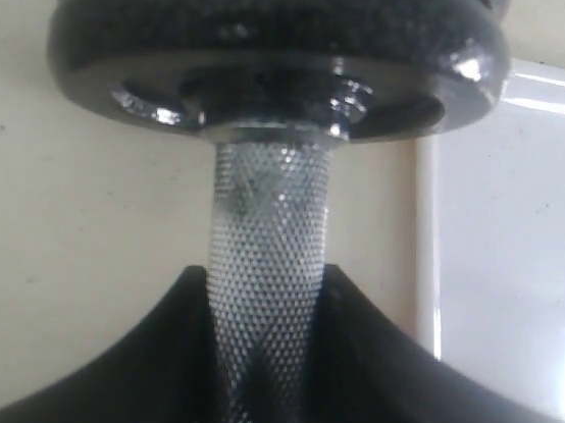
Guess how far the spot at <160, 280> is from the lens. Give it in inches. 7.1 in
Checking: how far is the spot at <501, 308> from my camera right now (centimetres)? 21.3 cm
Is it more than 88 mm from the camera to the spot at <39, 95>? yep
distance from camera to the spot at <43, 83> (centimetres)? 16.6 cm
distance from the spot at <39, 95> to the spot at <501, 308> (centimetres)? 19.5 cm
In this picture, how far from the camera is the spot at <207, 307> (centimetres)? 10.1 cm
